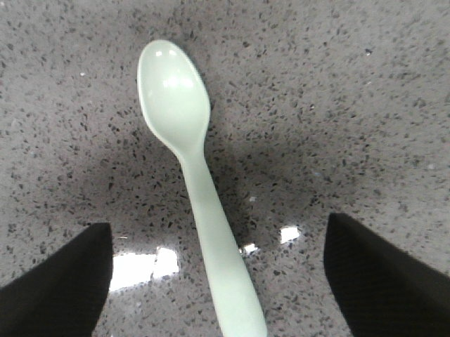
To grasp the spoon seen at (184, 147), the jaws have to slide left.
